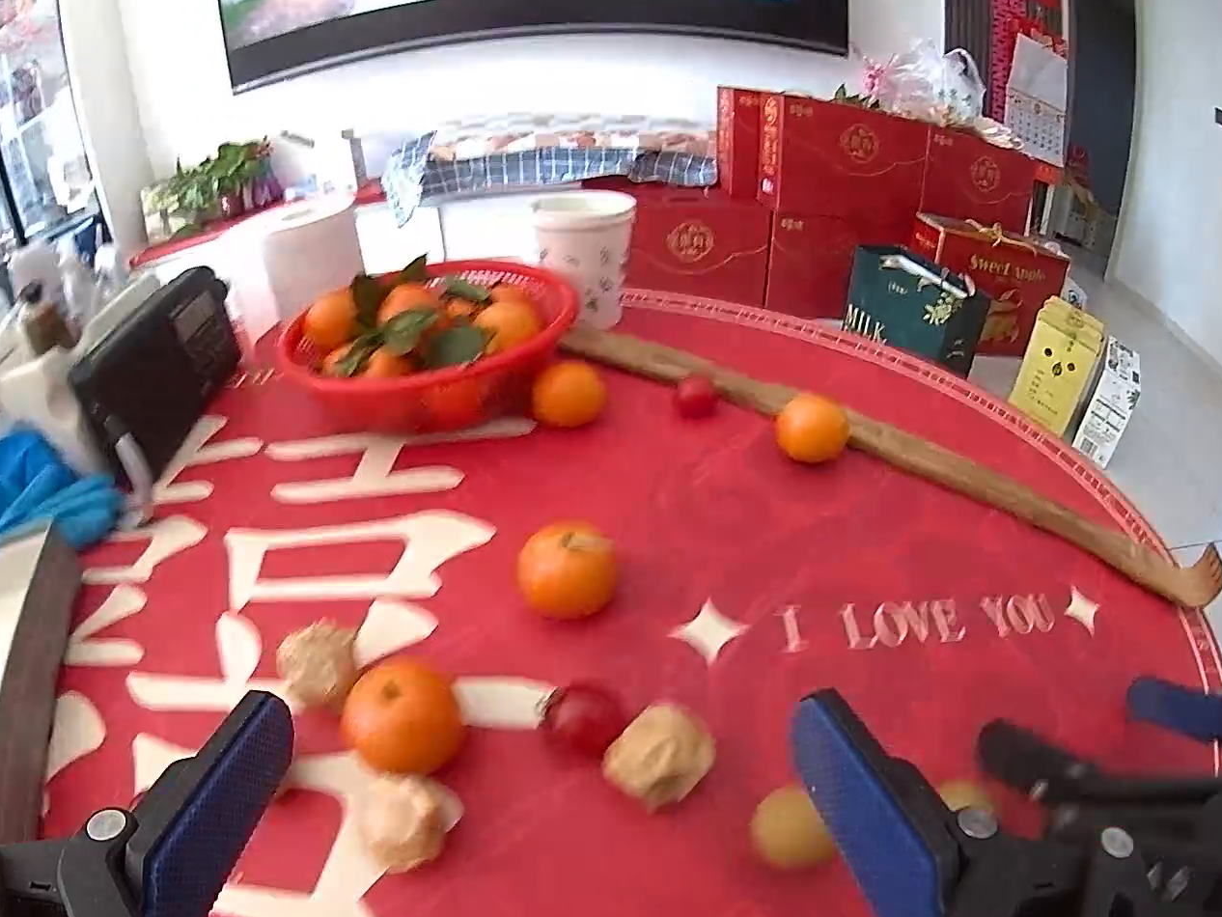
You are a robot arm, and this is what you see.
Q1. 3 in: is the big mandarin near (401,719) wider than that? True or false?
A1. False.

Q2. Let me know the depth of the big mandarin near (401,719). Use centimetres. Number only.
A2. 16

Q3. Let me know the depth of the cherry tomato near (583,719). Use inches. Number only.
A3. 7

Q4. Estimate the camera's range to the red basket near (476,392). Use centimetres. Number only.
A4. 27

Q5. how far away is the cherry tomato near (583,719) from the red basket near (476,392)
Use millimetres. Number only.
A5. 166

